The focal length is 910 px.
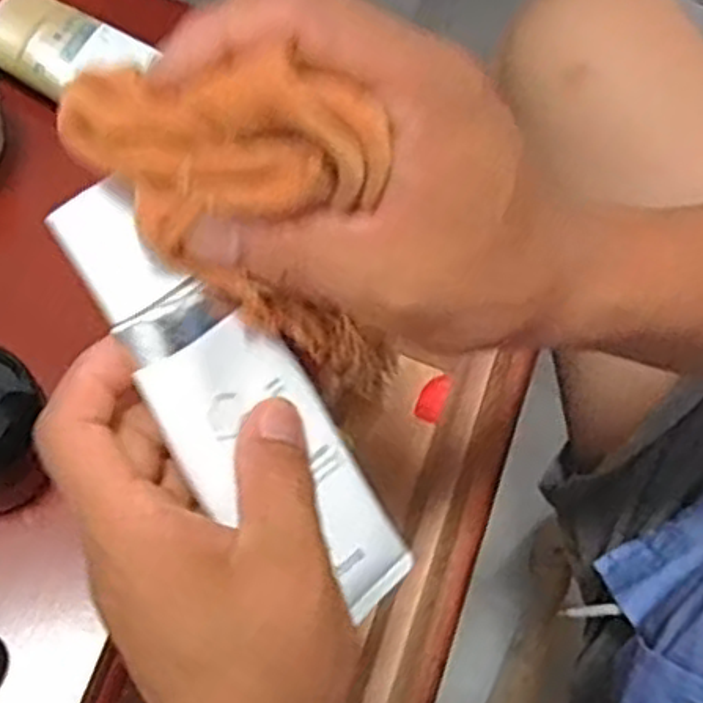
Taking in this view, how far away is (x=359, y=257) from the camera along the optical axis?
0.852ft

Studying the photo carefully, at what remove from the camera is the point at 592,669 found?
54.2 centimetres

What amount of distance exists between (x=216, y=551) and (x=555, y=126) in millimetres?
362

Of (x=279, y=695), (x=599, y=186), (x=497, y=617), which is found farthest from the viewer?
(x=497, y=617)

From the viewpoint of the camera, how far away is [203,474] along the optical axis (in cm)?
28.5

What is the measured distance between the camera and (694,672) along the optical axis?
35.8 cm

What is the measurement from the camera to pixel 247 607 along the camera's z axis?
248 millimetres

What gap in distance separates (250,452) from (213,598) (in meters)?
0.05

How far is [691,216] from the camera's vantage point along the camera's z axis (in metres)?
0.31

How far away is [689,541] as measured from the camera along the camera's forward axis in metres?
0.51

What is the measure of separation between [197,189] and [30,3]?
27.2cm

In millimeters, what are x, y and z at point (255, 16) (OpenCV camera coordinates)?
(-26, -86, 242)

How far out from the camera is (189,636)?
242mm

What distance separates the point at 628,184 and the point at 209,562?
36.9cm

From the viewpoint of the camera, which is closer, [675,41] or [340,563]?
[340,563]

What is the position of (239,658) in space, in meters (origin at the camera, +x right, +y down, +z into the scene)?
(-0.031, 0.084, 0.242)

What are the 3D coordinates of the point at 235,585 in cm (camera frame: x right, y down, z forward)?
(-3.3, 6.6, 25.0)

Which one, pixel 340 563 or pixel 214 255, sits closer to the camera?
pixel 214 255

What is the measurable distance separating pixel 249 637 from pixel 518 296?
0.408 feet

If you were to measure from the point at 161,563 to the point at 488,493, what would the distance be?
279 mm

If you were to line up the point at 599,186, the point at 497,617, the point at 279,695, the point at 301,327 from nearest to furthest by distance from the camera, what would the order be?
the point at 279,695, the point at 301,327, the point at 599,186, the point at 497,617

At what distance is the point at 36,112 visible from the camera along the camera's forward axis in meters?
0.47

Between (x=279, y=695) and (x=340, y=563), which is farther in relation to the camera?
(x=340, y=563)
